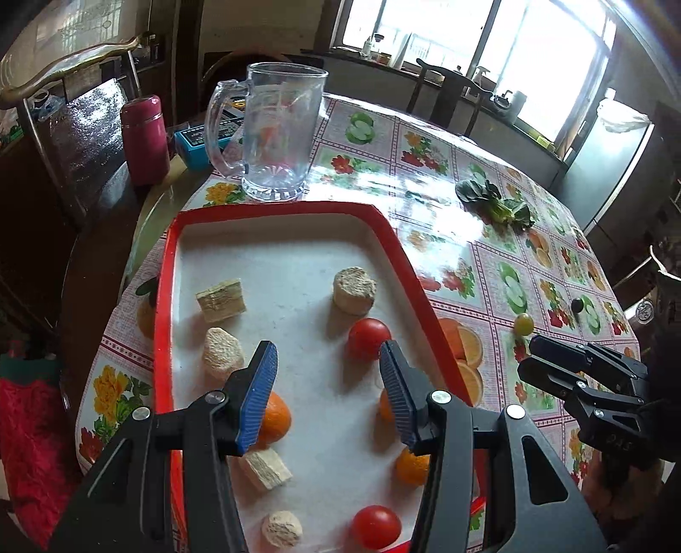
| point (545, 285) distance to camera | 320 millimeters |
| straight-line distance point (545, 285) to point (514, 198) | 213 millimeters |
| point (281, 106) z distance from camera | 209 millimeters |
| point (143, 329) / point (177, 146) distance | 283 millimeters |
| point (143, 329) camera distance | 171 millimeters |
| point (177, 146) camera range | 307 millimeters |
